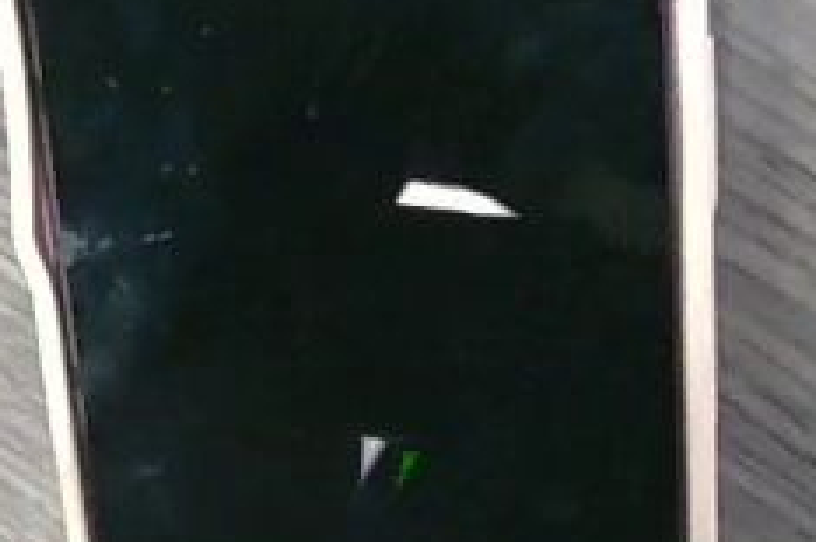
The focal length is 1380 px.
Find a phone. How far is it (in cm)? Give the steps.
Pixel: (344, 271)
Endpoints: (32, 302), (711, 280)
Size in pixels = √((711 − 32)² + (302 − 280)²) = 679 px
Real size ≈ 7.6 cm
Depth = focal length × real size ÷ size in pixels = 1380 × 7.6 ÷ 679 = 15.4 cm
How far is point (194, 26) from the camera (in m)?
0.148
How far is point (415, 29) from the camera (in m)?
0.143
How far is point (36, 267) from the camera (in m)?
0.160
